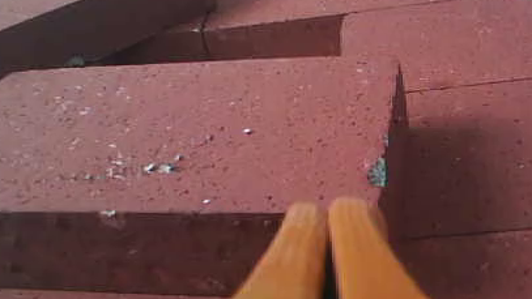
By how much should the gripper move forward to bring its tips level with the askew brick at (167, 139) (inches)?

6.8

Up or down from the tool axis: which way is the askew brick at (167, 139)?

down

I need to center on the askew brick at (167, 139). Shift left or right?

left

